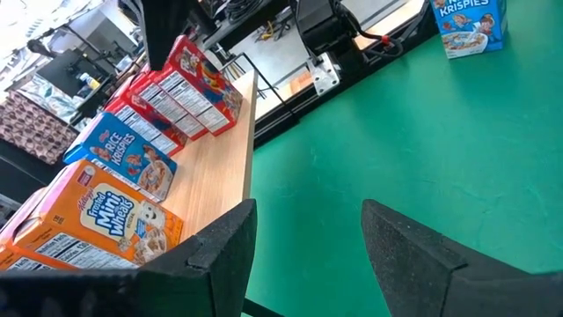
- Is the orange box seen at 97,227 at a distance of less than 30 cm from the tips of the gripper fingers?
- yes
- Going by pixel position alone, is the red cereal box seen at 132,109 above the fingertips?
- yes
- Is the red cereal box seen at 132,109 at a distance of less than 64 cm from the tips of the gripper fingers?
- yes
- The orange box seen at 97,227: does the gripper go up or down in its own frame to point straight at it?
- down
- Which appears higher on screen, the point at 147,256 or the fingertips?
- the fingertips
